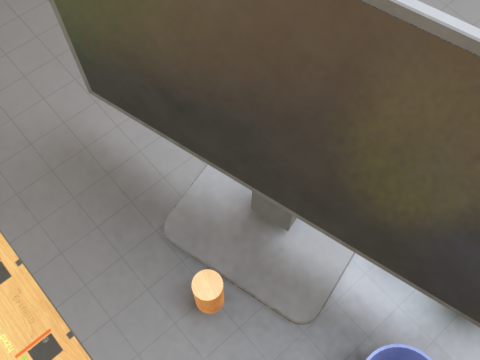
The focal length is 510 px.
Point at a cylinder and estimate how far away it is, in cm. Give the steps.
Position in the image: (208, 291)
Edges: (193, 292), (223, 290)
Size in pixels = √((223 − 193)² + (292 − 290)²) = 30 px
Actual size ≈ 3.1 cm
Distance from the camera = focal length × actual size ÷ size in pixels = 510 × 3.1 ÷ 30 = 52.7 cm
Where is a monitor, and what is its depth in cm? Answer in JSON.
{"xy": [304, 136], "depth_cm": 40.9}
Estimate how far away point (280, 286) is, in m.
0.595
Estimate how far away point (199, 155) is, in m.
0.573
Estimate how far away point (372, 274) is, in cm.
61.3
